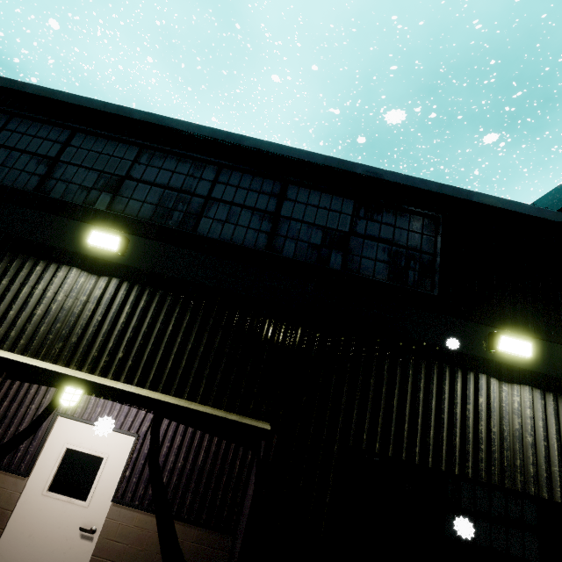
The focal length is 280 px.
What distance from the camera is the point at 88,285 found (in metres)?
3.95

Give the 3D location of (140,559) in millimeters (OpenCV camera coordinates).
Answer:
(-2253, 4484, 4520)

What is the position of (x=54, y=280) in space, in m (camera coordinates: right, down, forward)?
(-3.17, -0.01, 3.94)

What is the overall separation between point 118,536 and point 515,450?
240 inches

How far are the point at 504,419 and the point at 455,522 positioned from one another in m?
1.91

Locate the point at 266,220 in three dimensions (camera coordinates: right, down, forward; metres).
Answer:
(-0.24, -0.99, 4.63)

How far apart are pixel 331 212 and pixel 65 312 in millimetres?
4199

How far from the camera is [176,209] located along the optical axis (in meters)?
4.61

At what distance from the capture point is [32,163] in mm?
4738

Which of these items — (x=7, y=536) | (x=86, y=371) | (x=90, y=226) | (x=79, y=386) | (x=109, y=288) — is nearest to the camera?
(x=79, y=386)

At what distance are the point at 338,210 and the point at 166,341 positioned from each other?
11.1 ft

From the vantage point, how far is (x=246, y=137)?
4.81m

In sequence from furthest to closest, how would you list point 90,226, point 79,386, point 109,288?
point 90,226 → point 109,288 → point 79,386

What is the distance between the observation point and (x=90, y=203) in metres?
4.55

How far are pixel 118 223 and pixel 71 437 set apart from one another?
398 centimetres

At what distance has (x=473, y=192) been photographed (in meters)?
4.70

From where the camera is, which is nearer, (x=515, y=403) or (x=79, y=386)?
(x=79, y=386)

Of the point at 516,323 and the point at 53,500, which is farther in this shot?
the point at 53,500

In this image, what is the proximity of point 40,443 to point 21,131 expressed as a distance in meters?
5.49

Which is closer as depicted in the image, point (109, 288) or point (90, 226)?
point (109, 288)

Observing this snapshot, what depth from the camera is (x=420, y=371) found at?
150 inches

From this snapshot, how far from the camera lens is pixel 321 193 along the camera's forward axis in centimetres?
488

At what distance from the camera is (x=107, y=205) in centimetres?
455
